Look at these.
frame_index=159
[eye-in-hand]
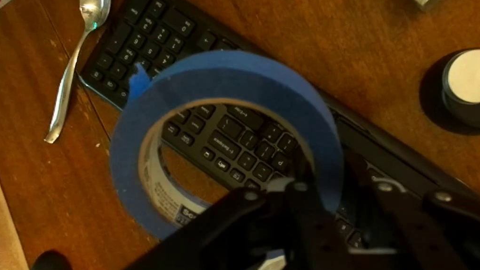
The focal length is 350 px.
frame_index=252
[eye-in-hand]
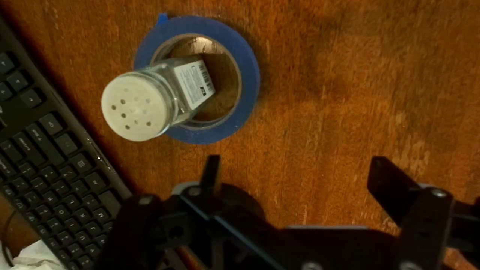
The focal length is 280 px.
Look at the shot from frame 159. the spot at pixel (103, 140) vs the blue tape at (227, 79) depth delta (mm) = 287
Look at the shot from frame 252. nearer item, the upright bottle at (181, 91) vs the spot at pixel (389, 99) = upright bottle at (181, 91)
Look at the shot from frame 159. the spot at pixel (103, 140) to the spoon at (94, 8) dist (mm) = 148
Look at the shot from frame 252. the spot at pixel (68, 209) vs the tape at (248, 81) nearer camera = tape at (248, 81)
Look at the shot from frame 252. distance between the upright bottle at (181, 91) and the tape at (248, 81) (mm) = 64
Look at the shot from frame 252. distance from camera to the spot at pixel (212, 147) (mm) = 280
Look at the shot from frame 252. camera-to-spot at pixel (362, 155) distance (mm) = 261
